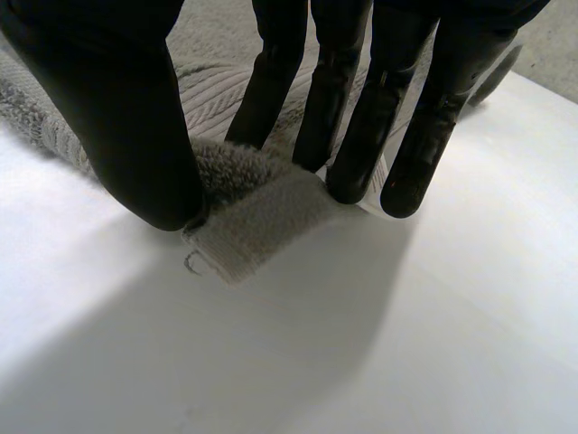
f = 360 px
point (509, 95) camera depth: 0.440 m
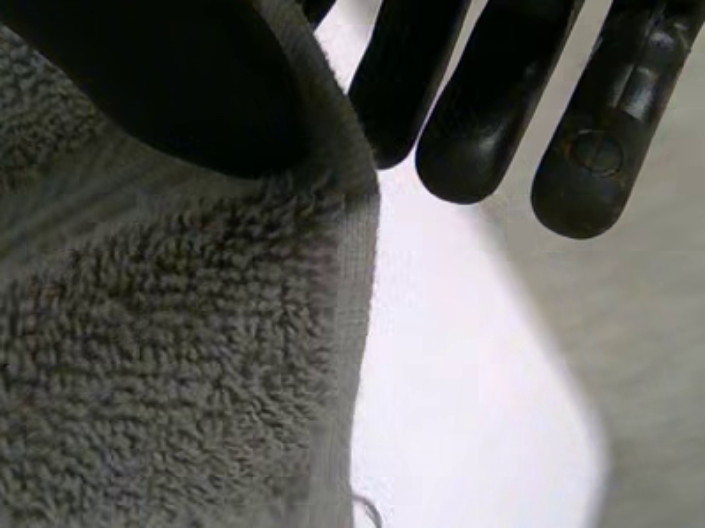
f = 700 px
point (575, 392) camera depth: 0.665 m
